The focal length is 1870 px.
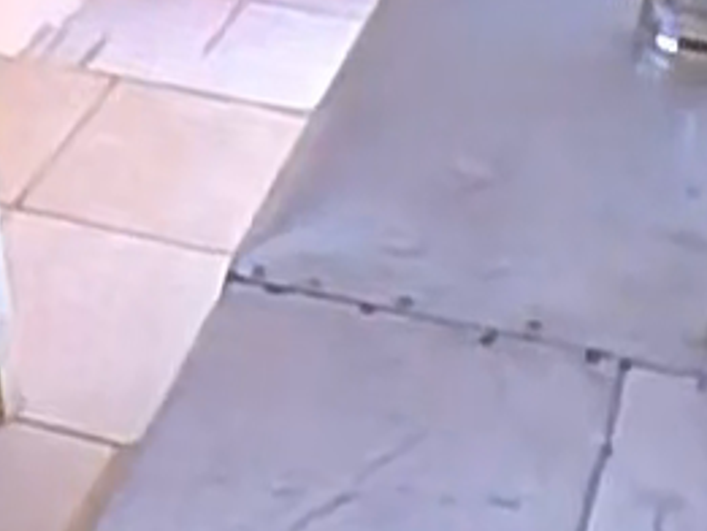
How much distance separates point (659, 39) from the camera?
113.7 cm

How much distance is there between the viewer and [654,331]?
84.9 cm

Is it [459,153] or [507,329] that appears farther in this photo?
[459,153]

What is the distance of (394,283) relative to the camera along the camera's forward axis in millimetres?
871

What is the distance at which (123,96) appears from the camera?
2775 mm

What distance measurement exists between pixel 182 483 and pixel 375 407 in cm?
10.0

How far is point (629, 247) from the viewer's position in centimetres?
91.9

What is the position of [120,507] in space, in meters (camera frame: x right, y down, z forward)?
(-0.088, 0.091, 0.708)

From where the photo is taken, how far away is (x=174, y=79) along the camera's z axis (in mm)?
2860

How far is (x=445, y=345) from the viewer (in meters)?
0.83

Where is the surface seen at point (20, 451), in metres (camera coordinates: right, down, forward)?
(-0.340, 0.189, 1.902)

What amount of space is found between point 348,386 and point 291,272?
8.5cm

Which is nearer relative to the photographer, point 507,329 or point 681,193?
point 507,329

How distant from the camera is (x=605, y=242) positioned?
919 millimetres

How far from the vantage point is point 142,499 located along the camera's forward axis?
722mm

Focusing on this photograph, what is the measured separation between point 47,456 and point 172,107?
0.99 meters

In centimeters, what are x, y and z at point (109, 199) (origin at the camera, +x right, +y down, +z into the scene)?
(-30.5, -8.3, 232.1)

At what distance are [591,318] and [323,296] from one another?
12.0 cm

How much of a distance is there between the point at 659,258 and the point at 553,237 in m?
0.05

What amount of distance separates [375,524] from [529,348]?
14.4cm
